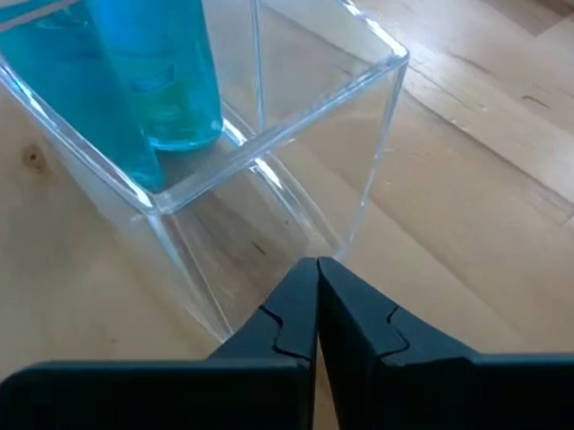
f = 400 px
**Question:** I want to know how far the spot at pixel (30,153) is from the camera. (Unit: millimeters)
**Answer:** 168 mm

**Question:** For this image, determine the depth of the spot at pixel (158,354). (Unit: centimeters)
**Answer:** 12 cm

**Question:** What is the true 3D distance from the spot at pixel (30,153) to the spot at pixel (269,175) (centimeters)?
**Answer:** 10 cm

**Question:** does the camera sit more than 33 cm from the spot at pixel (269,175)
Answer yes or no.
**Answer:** No

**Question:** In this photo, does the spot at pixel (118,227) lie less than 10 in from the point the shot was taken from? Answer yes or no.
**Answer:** Yes

